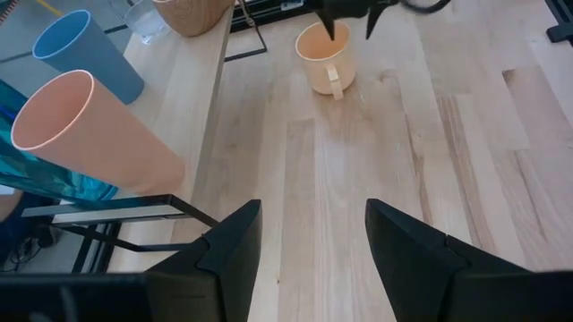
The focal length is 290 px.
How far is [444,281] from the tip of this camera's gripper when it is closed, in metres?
0.054

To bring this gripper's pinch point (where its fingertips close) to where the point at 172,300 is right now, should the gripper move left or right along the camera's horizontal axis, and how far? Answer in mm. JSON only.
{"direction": "left", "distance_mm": 26}

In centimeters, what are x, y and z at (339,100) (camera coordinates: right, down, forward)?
(8.6, -10.7, 49.0)

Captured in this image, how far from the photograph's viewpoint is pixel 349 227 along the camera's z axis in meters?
0.386

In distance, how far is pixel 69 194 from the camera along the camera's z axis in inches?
12.60

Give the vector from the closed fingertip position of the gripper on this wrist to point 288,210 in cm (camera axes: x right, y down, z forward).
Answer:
(-1.0, 4.9, 31.4)

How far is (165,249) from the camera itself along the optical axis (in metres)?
0.458

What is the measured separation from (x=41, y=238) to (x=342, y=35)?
2125 mm

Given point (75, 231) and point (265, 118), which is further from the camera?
point (265, 118)

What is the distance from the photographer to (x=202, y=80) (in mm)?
389

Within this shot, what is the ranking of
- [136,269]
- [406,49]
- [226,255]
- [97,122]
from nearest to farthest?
[226,255] → [97,122] → [136,269] → [406,49]

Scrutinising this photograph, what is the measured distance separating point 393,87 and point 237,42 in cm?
37.2

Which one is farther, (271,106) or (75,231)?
(271,106)

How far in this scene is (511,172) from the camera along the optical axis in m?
0.356

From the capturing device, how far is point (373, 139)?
0.436 m

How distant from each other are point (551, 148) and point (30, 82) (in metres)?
3.587

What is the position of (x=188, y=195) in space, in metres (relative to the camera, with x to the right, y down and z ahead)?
(-0.106, 0.033, 0.305)

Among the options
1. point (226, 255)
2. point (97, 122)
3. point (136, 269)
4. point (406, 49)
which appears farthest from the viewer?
point (406, 49)

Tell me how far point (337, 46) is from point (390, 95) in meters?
0.119

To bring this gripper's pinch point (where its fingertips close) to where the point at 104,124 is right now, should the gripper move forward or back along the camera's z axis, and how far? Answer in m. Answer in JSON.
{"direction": "forward", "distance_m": 0.115}

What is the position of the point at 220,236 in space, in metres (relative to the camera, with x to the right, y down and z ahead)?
(-0.017, 0.019, 0.074)

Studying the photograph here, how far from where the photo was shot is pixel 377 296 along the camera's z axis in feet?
1.109

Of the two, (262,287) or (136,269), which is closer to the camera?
(262,287)

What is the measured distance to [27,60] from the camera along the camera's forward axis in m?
2.948

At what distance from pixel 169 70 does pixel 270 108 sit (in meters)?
0.181

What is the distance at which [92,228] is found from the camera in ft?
1.432

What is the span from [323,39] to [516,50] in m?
0.291
